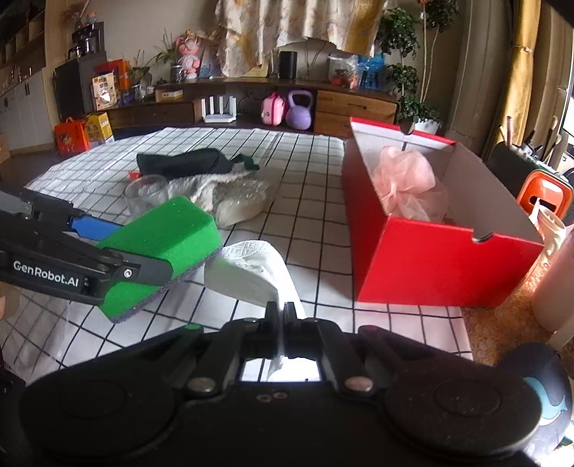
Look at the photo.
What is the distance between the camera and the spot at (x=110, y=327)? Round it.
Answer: 9 inches
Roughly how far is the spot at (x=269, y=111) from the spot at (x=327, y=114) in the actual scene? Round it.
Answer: 15 inches
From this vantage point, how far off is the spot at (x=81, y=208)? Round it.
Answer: 15 inches
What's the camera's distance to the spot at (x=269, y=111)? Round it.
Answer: 62 inches
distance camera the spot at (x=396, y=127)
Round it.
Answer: 15 inches
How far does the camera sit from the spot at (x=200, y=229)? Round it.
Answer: 7 inches
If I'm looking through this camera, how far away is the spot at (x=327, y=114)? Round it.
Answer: 60 inches
